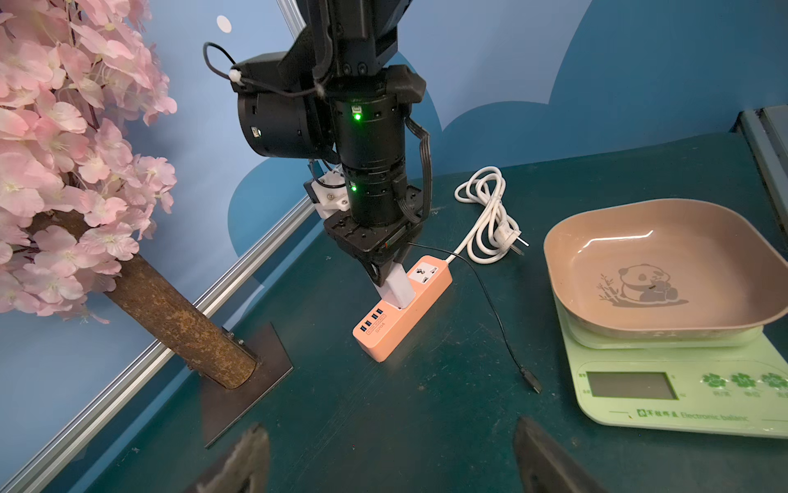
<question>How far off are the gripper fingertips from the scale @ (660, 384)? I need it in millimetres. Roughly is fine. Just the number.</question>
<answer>243</answer>
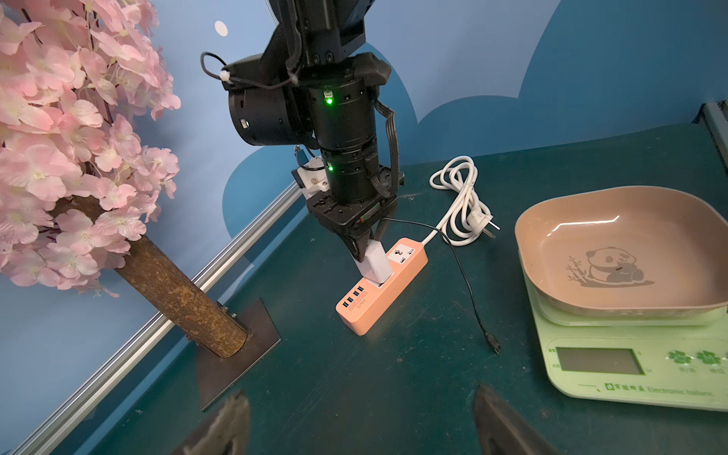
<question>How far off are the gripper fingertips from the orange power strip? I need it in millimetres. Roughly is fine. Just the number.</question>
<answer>250</answer>
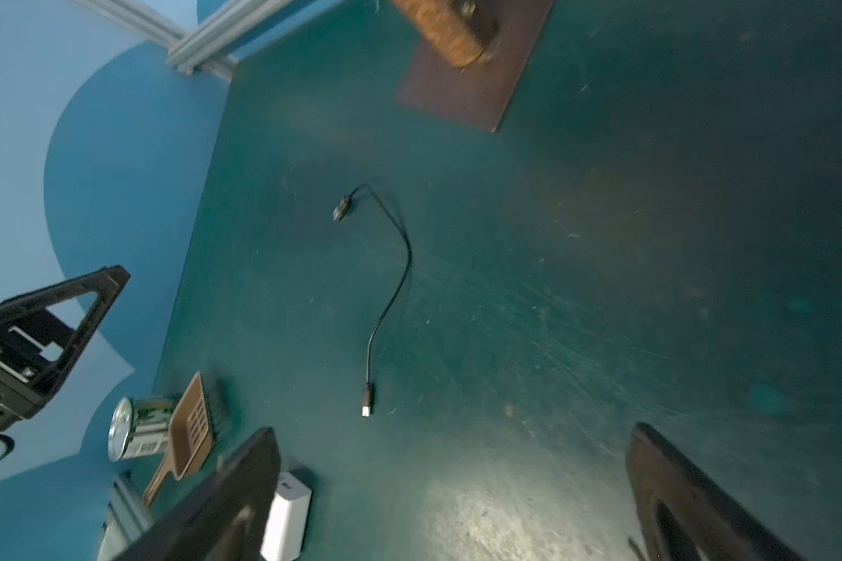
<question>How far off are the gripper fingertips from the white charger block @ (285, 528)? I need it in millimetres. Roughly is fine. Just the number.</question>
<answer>332</answer>
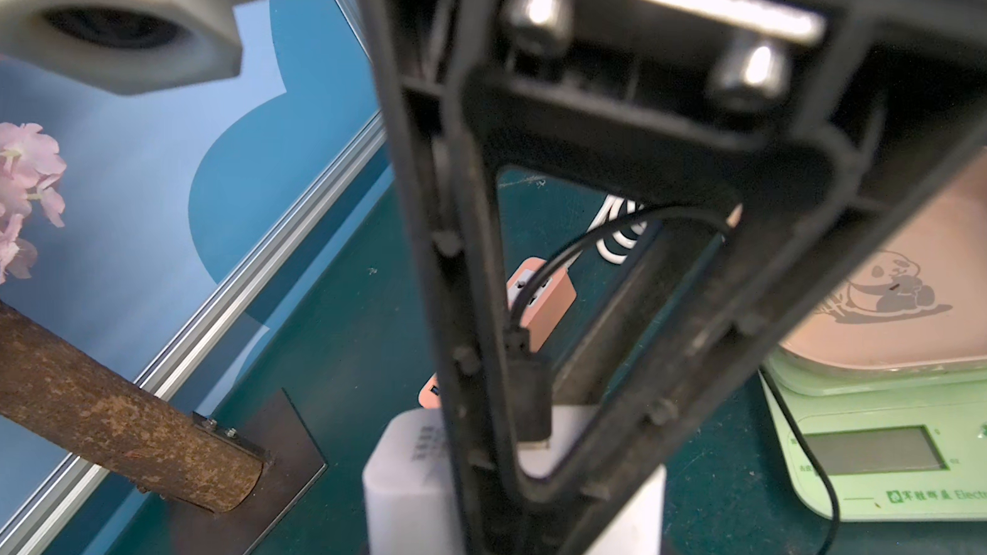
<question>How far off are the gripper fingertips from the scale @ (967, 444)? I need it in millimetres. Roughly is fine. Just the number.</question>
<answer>234</answer>
